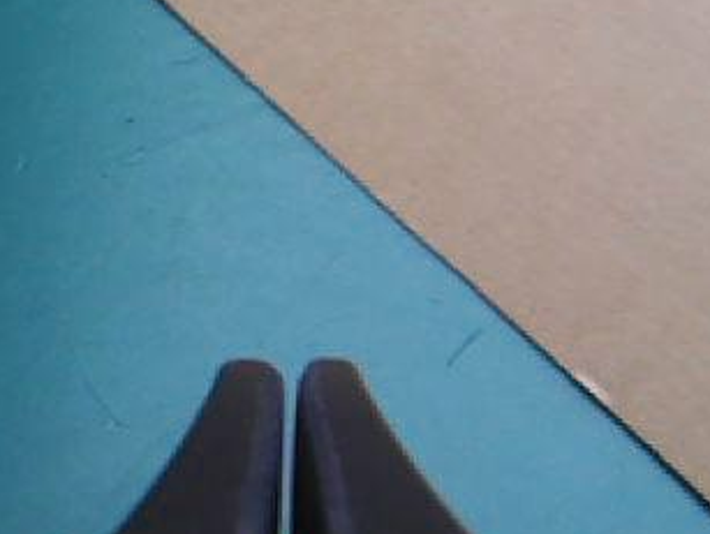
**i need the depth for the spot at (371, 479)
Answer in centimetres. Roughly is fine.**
10 centimetres

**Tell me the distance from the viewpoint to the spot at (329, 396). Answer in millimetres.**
110 millimetres

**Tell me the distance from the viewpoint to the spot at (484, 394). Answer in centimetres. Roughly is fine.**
24 centimetres

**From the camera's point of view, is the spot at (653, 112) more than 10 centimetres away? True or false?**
True

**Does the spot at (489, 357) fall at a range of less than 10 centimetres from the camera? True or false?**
False

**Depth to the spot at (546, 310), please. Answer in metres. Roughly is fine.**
0.25 metres

